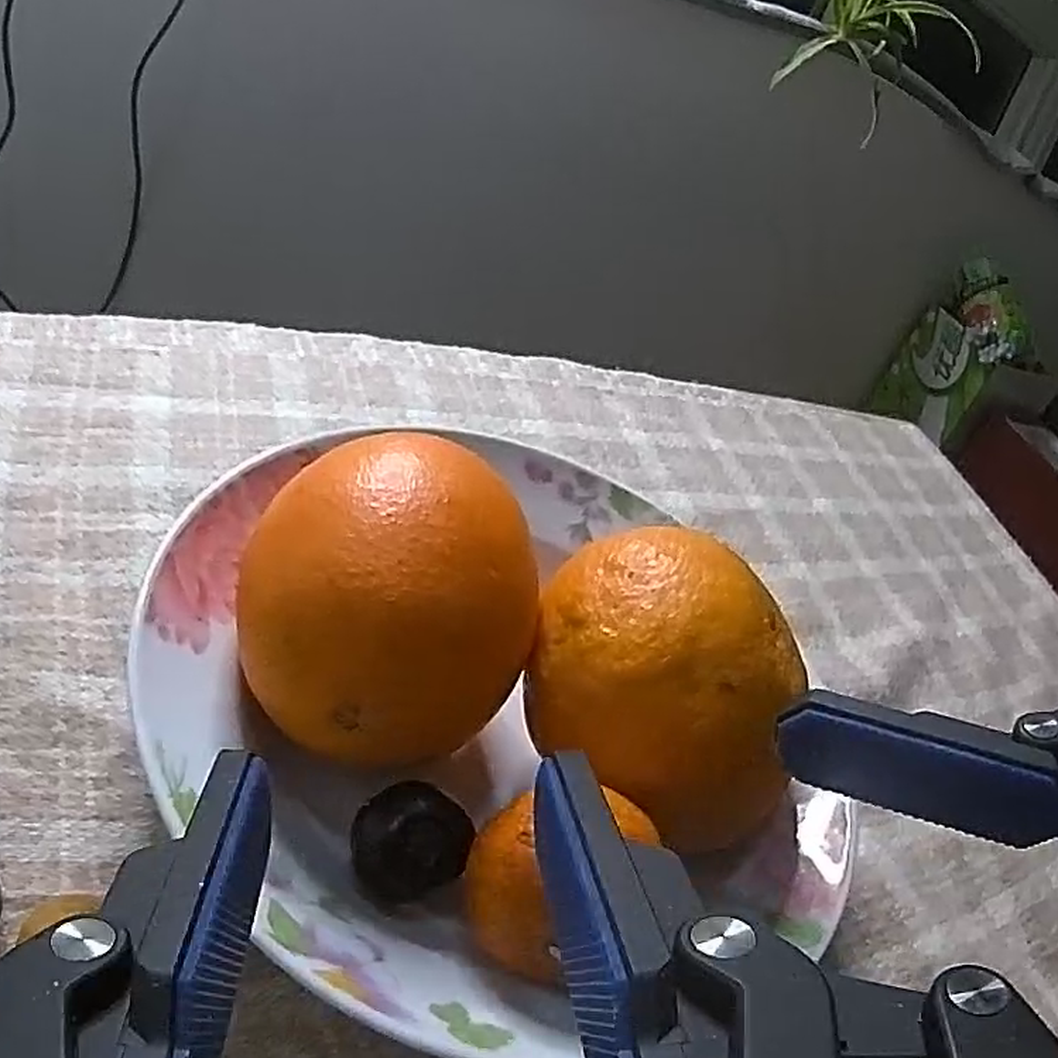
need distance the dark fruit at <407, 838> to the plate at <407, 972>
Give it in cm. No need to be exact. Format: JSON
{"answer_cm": 3}
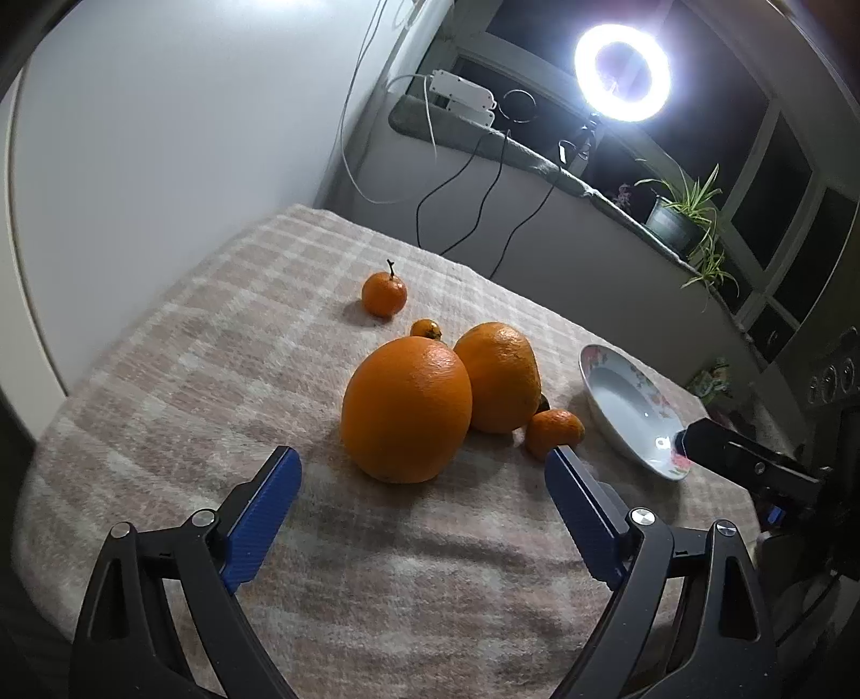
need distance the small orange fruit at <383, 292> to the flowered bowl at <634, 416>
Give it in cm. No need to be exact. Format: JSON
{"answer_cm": 30}
